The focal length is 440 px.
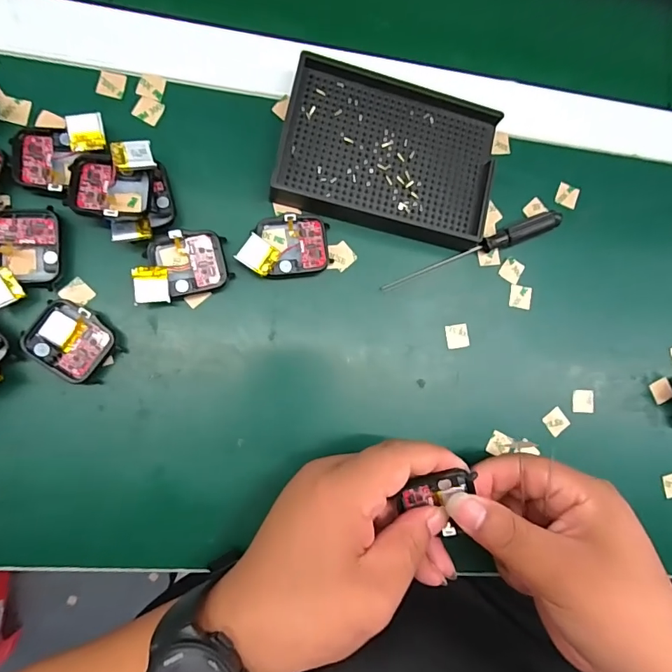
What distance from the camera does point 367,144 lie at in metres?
0.284

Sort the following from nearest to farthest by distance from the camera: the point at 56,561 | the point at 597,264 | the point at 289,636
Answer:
the point at 289,636
the point at 56,561
the point at 597,264

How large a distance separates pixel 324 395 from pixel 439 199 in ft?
0.484

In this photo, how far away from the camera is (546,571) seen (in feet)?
0.711

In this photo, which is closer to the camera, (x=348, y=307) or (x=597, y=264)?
(x=348, y=307)

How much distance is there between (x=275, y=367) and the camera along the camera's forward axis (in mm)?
279

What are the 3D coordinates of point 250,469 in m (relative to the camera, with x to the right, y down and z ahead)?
(-0.052, 0.081, 0.270)

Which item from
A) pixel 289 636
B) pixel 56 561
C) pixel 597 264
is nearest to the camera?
pixel 289 636

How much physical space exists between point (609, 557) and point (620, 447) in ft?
0.381

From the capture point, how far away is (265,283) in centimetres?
28.1

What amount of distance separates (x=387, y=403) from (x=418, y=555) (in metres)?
0.094

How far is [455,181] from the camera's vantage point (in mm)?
291

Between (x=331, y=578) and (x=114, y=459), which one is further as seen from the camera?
(x=114, y=459)

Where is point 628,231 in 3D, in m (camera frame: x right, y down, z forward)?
(0.212, -0.076, 0.321)

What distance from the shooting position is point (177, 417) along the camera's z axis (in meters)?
0.265

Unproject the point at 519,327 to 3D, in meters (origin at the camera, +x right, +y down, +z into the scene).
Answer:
(0.127, -0.006, 0.306)

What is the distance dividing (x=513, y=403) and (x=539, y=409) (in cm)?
1.9

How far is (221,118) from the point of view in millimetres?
287

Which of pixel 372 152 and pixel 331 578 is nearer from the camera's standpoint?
pixel 331 578

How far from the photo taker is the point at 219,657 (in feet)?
0.617

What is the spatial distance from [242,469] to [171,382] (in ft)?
0.223

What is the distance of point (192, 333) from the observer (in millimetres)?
272

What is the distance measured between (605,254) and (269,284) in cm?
24.1
